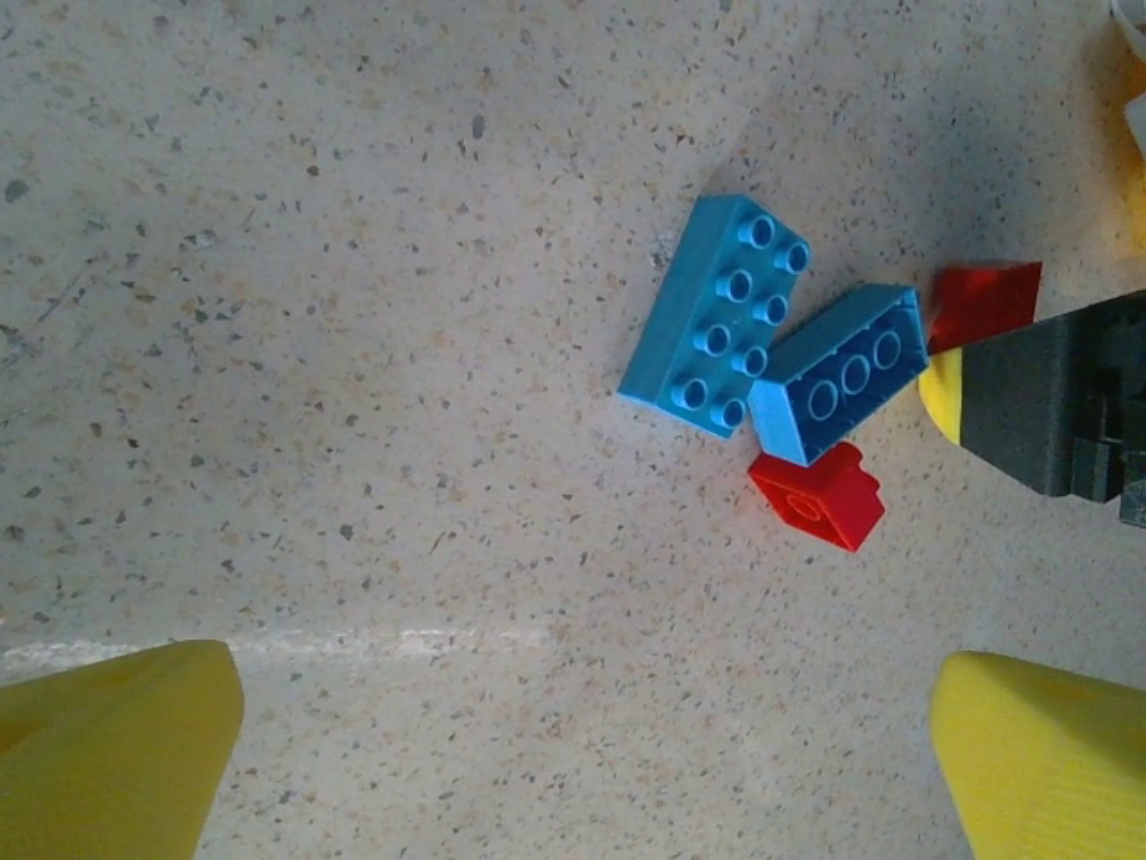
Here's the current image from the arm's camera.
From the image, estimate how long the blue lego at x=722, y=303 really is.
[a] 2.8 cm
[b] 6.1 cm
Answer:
b
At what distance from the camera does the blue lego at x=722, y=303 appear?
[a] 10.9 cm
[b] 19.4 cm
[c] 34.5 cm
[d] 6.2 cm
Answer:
b
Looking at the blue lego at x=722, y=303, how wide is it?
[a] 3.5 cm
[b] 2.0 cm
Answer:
a
